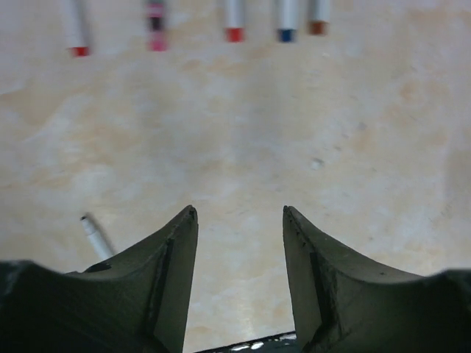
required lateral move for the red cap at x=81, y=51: left
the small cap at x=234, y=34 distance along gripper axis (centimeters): 10.1
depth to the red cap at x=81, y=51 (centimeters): 17.8
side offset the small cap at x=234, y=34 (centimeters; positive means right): -0.5
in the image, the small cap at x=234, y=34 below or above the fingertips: above
